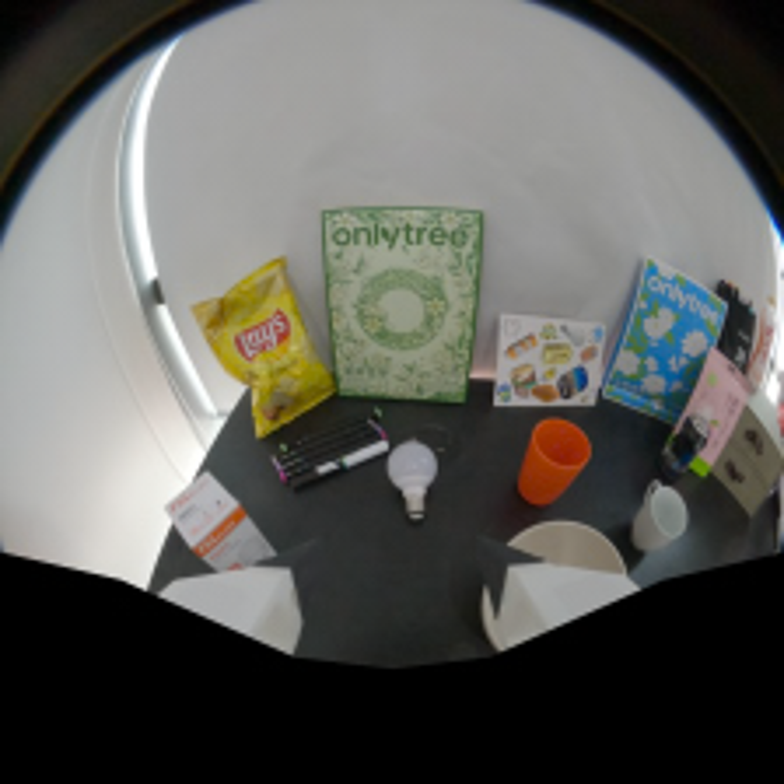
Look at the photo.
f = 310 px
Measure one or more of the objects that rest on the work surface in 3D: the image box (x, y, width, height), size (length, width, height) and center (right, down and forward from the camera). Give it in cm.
white orange box: [164, 472, 112, 98], [6.2, 6.0, 12.8], [-15.5, 14.7, 24.2] cm
white light bulb: [388, 441, 50, 77], [6.2, 5.2, 6.5], [2.1, 10.3, 33.6] cm
orange plastic cup: [518, 420, 74, 88], [7.9, 7.7, 9.3], [19.1, 9.0, 32.3] cm

